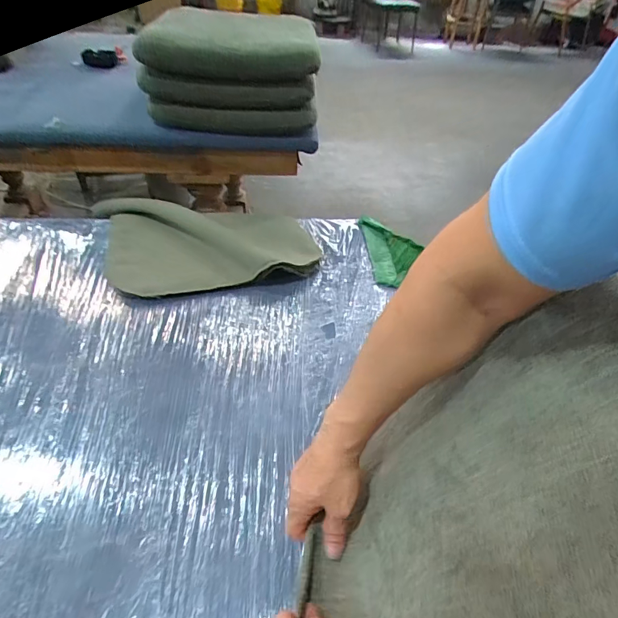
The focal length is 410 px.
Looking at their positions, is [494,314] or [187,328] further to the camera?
[187,328]

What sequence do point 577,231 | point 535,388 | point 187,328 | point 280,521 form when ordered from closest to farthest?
point 577,231 < point 535,388 < point 280,521 < point 187,328

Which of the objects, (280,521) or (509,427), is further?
(280,521)

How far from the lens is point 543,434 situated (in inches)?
11.68

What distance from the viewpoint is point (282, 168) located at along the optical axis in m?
1.182

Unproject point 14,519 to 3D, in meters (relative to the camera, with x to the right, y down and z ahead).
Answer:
(-0.377, 0.270, 0.534)

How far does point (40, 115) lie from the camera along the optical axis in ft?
3.507

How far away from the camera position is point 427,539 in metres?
0.365

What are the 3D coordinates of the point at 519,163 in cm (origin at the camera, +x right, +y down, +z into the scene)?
(13.7, -9.4, 26.7)

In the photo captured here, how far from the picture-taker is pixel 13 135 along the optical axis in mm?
1076

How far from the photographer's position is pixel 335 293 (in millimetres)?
852

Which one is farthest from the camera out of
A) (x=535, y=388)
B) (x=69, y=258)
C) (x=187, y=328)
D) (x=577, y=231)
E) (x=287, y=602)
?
(x=69, y=258)

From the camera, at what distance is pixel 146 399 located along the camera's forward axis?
0.659m

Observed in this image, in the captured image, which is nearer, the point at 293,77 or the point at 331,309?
the point at 331,309

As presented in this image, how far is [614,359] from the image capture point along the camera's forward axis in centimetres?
27.3

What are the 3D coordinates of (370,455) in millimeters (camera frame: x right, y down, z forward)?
(78, 186, 518)

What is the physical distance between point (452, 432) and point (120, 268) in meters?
0.734

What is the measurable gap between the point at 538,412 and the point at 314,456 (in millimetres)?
235

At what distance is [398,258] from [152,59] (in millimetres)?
725

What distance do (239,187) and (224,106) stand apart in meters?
1.166

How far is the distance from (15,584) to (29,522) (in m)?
0.069

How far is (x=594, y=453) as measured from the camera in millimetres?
256

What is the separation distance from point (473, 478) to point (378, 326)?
0.152m
